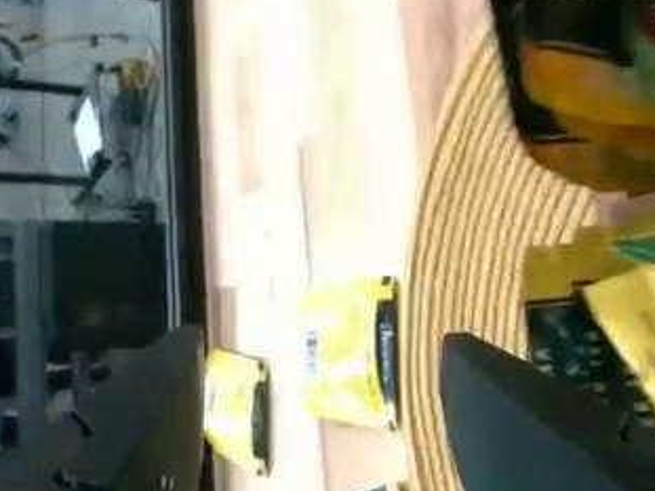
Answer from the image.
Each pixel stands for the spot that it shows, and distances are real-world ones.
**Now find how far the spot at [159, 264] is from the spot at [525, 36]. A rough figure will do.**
107 in

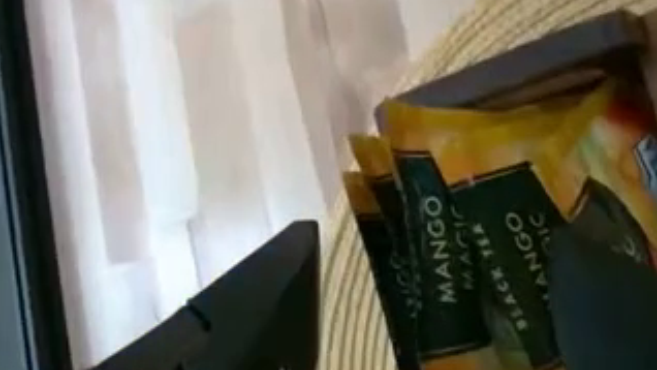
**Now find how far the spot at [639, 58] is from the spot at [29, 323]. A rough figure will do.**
15 in

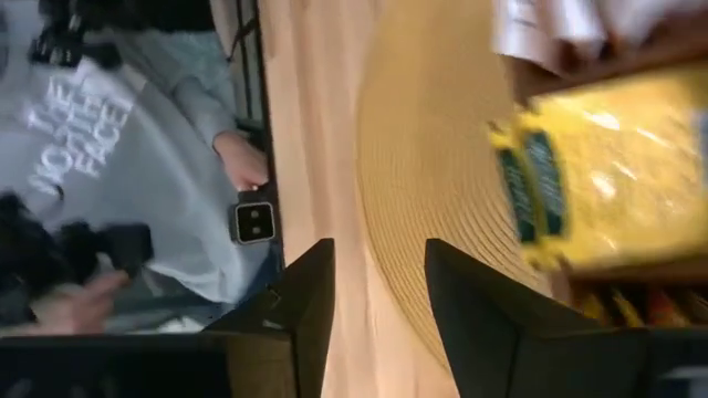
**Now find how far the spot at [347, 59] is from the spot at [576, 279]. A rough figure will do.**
10 in

